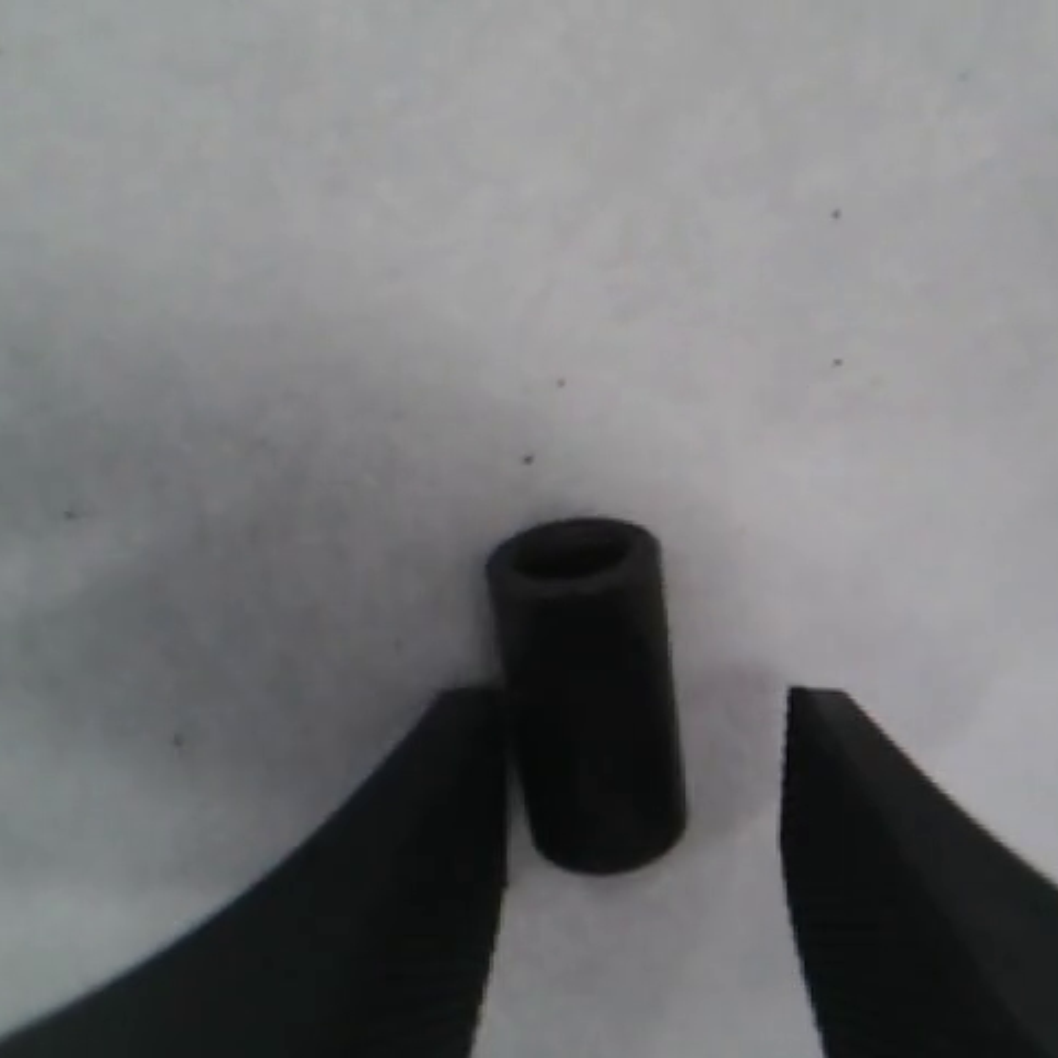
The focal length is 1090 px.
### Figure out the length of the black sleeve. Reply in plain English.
It measures roughly 4 centimetres.

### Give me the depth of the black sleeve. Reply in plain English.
Its depth is about 11 centimetres.

